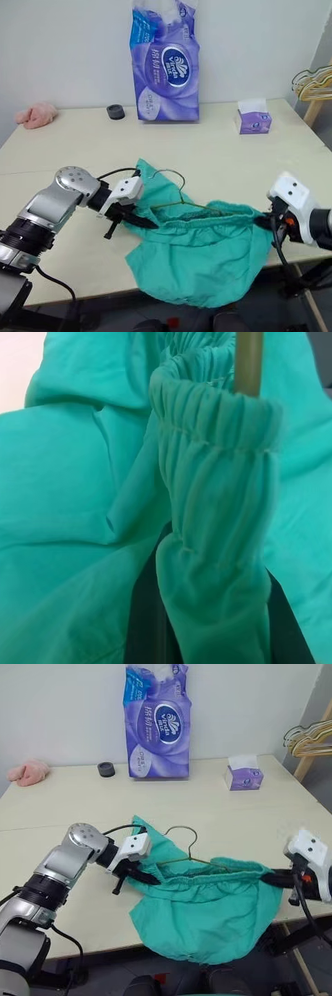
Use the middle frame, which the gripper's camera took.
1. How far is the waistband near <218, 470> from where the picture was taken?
About 0.057 metres.
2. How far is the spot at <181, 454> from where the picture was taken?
About 0.063 metres.
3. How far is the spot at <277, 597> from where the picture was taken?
About 0.060 metres.
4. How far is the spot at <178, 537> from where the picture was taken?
About 0.063 metres.
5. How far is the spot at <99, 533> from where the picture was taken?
About 0.111 metres.
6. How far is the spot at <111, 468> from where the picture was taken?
About 0.124 metres.
